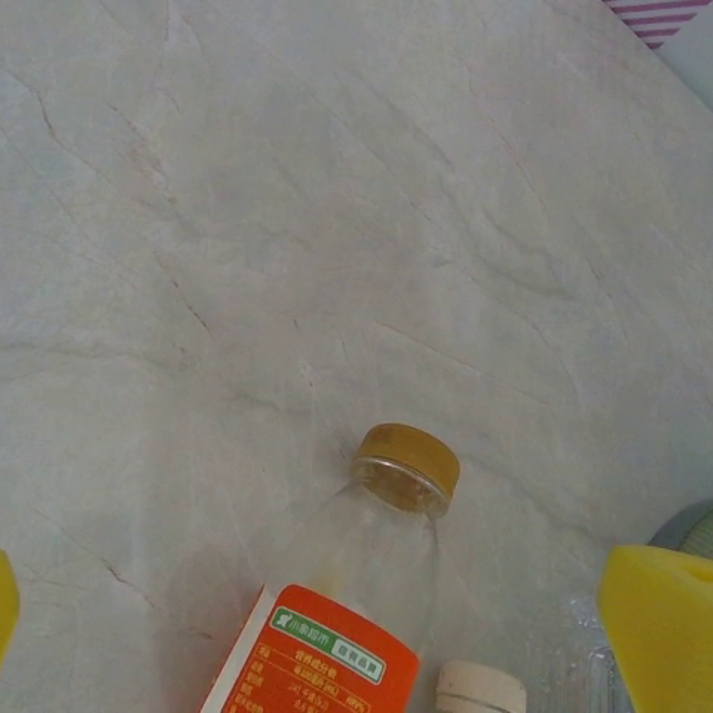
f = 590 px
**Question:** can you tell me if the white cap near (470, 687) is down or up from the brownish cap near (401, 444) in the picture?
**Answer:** down

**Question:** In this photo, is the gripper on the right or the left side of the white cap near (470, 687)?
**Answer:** left

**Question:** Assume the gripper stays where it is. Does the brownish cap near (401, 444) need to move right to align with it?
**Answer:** no

